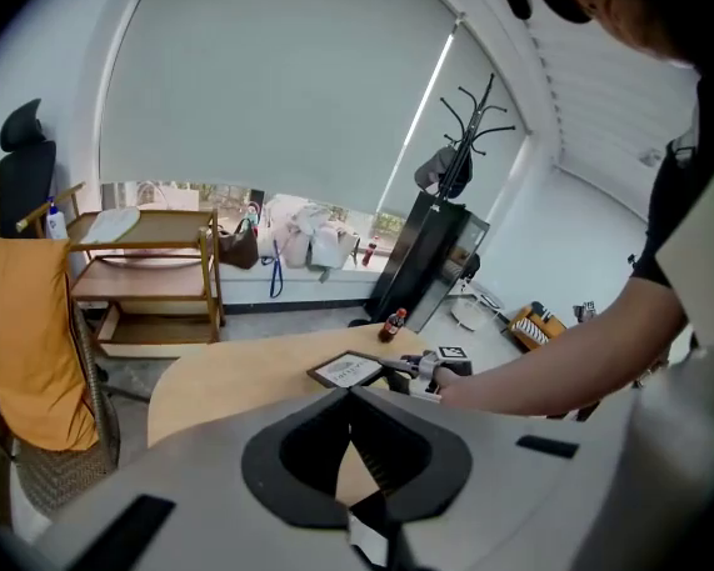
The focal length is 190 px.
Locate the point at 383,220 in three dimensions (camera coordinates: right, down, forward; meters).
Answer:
(0.230, -0.562, 1.589)

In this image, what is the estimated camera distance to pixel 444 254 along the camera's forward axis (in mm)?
1078

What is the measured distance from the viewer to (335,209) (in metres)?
1.346

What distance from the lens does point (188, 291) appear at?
0.551 m

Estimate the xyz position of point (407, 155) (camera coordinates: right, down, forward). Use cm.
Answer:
(36.5, -92.7, 118.9)

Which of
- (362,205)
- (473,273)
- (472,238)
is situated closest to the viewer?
(472,238)

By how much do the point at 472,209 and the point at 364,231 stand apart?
1292 mm

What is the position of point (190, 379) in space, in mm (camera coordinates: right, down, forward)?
(-418, 237, 346)

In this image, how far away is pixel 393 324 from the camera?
686 millimetres

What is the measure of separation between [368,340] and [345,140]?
3.589ft

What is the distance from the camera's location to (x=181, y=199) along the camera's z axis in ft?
2.987

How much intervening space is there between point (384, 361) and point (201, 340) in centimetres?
96.5

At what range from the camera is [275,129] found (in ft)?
2.483

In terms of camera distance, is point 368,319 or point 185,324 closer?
point 185,324

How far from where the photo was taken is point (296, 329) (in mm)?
1193

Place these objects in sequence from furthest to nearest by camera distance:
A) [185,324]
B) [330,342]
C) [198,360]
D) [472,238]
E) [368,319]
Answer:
[368,319] > [472,238] > [185,324] > [330,342] > [198,360]

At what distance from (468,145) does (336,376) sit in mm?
1139

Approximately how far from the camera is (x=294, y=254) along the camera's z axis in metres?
1.035

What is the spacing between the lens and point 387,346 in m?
0.726

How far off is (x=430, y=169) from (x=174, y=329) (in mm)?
1627

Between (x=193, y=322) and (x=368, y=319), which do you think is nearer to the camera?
(x=193, y=322)

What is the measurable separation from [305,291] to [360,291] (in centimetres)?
46.5

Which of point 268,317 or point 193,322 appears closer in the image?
point 193,322
